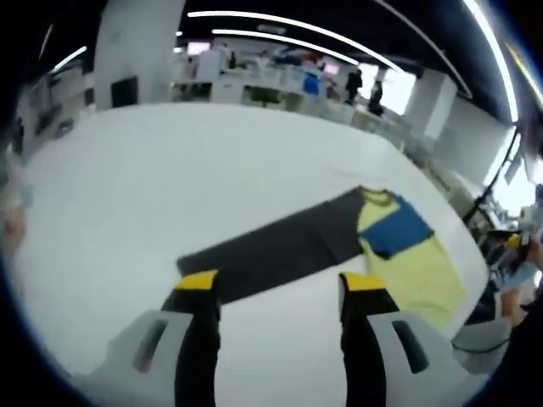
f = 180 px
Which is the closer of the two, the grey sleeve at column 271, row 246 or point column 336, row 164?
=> grey sleeve at column 271, row 246
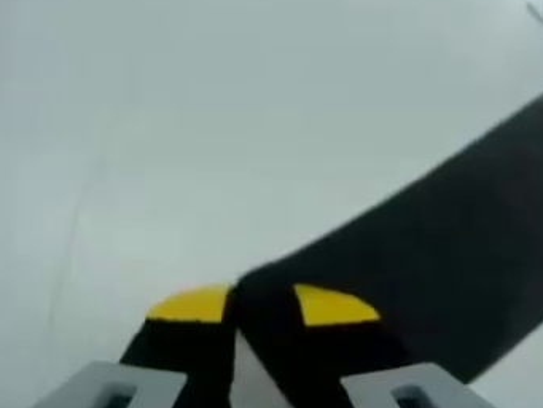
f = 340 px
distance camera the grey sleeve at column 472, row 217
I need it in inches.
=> 5.8
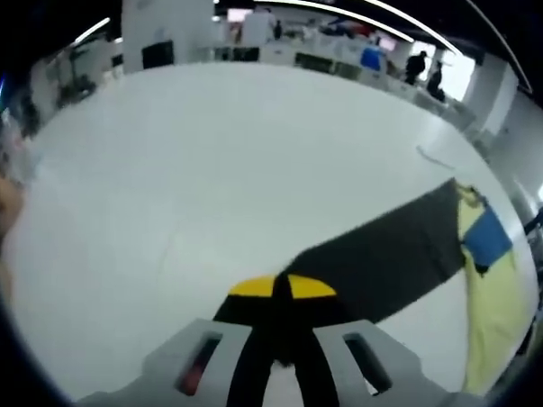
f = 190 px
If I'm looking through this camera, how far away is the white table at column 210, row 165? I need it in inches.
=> 9.4
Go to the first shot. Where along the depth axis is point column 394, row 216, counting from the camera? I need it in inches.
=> 16.6
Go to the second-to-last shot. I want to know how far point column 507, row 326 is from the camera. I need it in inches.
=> 4.8
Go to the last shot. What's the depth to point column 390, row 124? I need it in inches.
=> 16.6
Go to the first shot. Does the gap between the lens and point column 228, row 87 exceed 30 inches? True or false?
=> True.
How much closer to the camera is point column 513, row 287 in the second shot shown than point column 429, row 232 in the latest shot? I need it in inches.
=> 2.8
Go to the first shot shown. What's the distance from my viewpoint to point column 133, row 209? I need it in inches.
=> 10.4
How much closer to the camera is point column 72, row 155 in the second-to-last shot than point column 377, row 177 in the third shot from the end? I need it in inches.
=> 16.9
